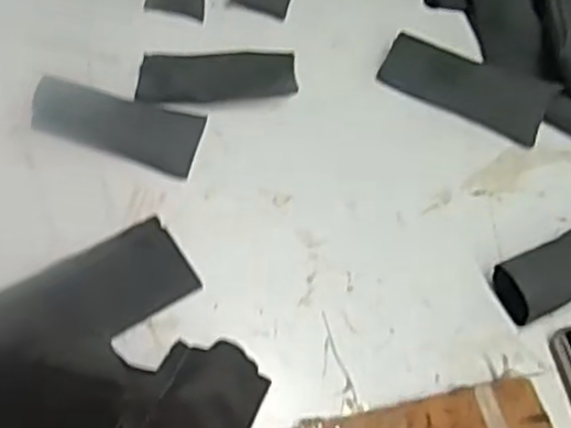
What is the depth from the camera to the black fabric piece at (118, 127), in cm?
47.5
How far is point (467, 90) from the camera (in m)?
0.484
